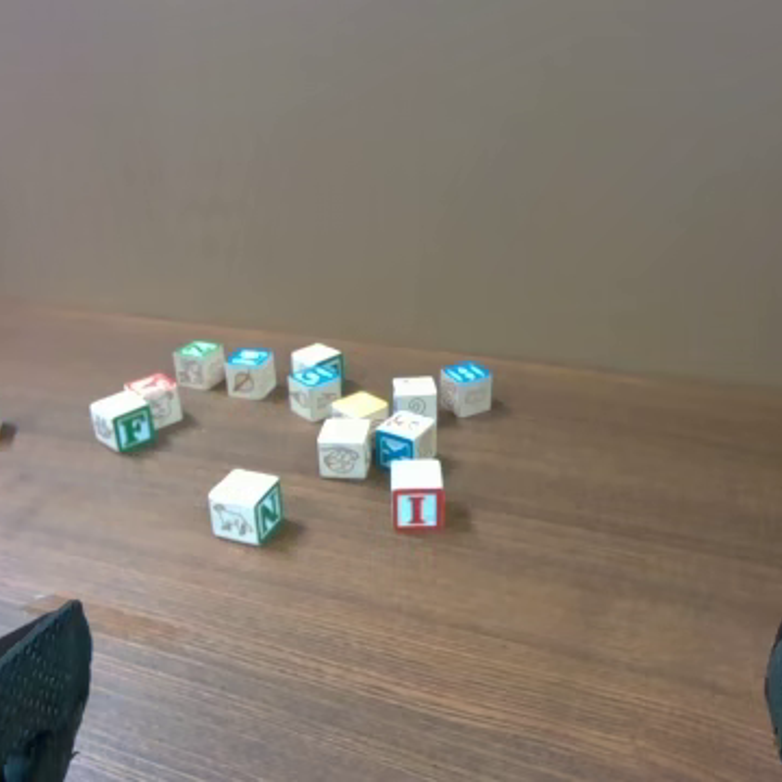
1. A tight bounding box around the pale apple-marked cube at (346, 433) must grow to also include the green-edged neighbour cube at (120, 413). Which side edge has to be pushed outward, the right or left one?
left
2. To line the green-edged neighbour cube at (120, 413) up vertically with the pale apple-marked cube at (346, 433) in the picture, must the green-edged neighbour cube at (120, 413) slide to the left?
no
